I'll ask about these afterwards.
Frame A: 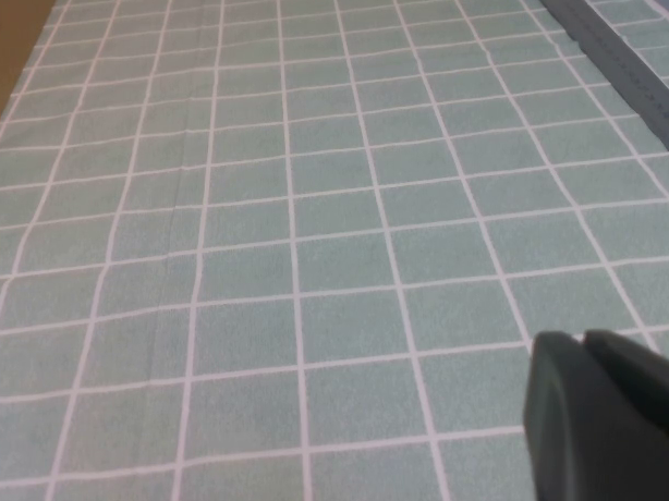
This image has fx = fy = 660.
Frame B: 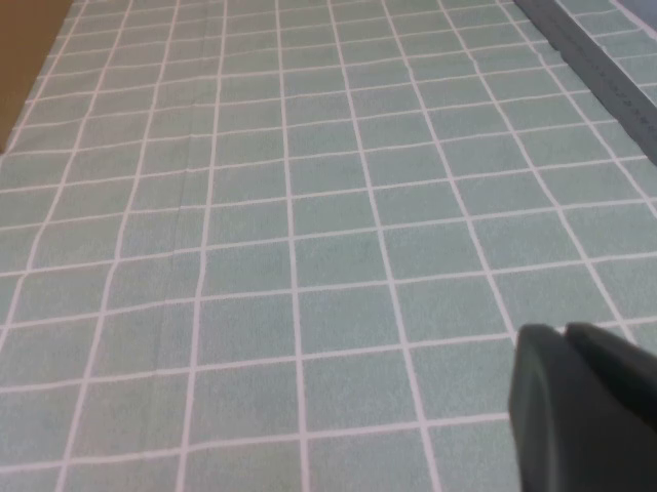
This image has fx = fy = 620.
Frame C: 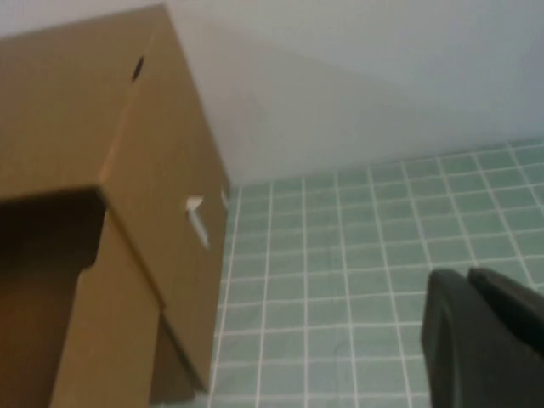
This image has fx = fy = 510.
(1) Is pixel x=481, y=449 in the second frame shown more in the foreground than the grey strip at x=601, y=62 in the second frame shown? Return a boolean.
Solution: true
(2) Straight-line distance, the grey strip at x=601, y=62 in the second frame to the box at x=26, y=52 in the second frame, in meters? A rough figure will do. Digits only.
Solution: 0.46
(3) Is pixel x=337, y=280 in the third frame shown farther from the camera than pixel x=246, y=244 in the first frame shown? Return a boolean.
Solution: true
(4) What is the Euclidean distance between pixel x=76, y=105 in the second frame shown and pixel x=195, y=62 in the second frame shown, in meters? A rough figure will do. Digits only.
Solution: 0.10
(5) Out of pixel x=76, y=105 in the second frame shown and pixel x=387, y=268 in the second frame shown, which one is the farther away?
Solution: pixel x=76, y=105 in the second frame shown
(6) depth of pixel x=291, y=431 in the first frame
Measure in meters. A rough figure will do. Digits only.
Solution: 0.26
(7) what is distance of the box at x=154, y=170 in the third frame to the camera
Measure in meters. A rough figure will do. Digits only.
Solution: 0.46
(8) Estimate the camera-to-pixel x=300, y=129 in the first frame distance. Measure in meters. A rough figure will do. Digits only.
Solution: 0.43
